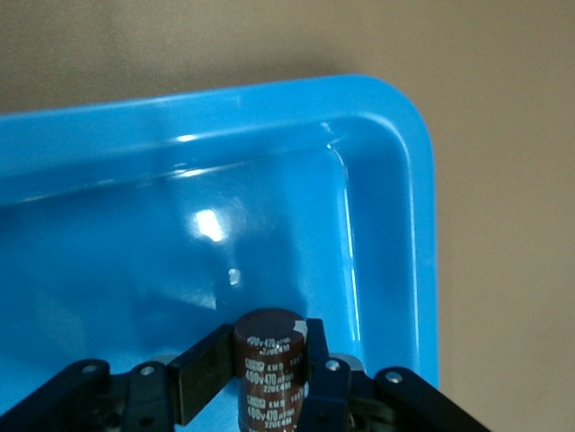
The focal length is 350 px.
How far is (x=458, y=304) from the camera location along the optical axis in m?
0.210

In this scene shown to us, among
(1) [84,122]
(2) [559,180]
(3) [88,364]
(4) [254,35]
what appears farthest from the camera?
(2) [559,180]

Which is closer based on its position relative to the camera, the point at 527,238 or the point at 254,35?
the point at 254,35

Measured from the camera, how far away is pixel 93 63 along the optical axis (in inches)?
4.43

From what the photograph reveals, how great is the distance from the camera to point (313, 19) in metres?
0.138

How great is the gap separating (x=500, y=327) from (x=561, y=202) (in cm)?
9.2

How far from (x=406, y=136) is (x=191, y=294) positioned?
10.3cm

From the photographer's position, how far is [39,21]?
105mm

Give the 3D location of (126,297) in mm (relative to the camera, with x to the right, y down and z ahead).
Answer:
(-61, 29, 129)

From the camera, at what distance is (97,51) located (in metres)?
0.112

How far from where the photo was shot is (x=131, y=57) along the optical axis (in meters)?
0.116

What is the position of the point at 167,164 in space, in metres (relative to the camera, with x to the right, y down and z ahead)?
(-0.041, -0.019, 0.116)

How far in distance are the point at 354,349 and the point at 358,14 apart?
0.157 metres

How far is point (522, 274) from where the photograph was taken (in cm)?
22.9

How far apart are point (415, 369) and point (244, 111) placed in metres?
0.139

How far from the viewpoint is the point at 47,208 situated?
0.113 metres

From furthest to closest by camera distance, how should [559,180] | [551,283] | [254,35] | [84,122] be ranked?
[551,283] > [559,180] > [254,35] > [84,122]

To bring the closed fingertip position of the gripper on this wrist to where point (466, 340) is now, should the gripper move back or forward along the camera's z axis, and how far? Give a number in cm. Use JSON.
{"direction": "forward", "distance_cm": 5.7}

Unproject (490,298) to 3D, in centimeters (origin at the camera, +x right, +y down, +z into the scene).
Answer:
(12.8, 5.0, 22.1)

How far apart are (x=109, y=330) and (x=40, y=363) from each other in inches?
0.93

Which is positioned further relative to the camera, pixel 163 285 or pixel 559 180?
pixel 559 180

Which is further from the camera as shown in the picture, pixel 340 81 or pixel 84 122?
pixel 340 81

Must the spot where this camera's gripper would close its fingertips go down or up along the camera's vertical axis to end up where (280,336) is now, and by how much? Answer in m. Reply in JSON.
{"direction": "up", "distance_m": 0.019}

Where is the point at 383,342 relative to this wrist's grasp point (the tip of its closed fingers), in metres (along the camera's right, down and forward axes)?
(0.056, -0.002, 0.008)

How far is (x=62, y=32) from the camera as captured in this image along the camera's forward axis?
108 mm

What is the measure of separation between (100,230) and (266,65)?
0.087 meters

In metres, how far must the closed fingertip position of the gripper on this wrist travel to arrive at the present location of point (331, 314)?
0.035
